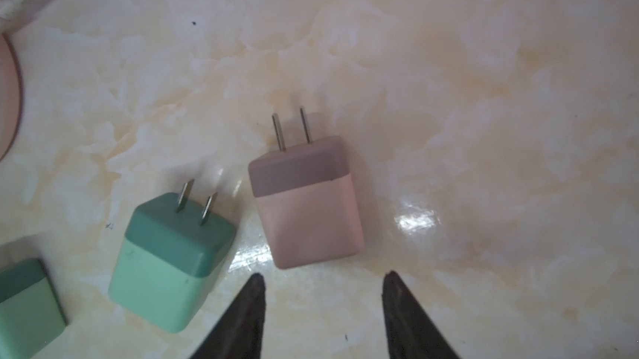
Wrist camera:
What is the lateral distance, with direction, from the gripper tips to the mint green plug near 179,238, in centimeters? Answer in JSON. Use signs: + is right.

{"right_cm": -6.2}

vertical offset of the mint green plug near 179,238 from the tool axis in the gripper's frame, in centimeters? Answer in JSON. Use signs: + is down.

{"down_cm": -0.7}

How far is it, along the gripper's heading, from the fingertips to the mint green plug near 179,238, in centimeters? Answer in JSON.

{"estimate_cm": 1.6}

